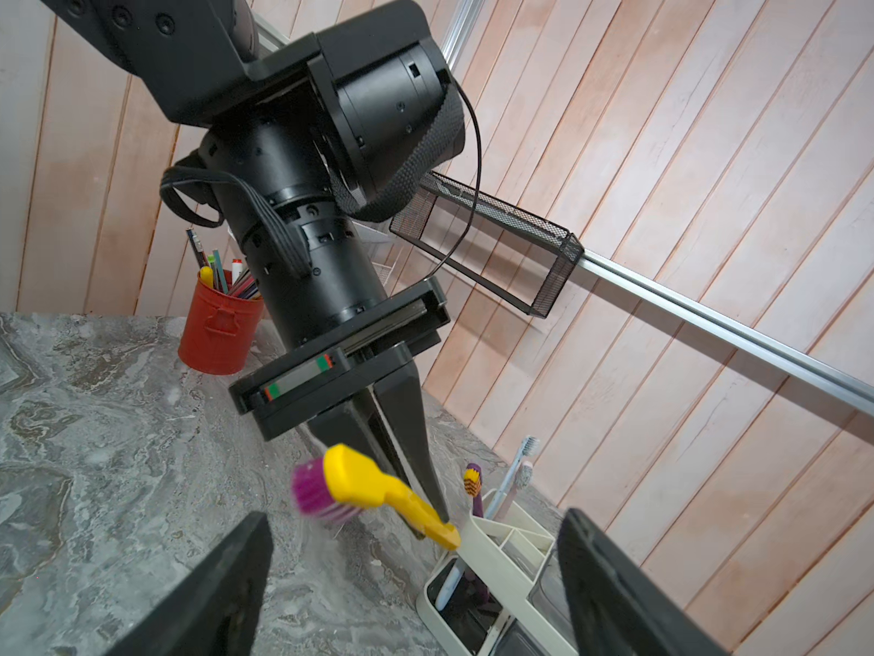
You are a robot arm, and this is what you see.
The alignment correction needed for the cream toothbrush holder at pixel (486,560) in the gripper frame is 6.1 cm to the right and 23.9 cm down.
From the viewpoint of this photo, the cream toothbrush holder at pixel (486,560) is 33.1 cm away.
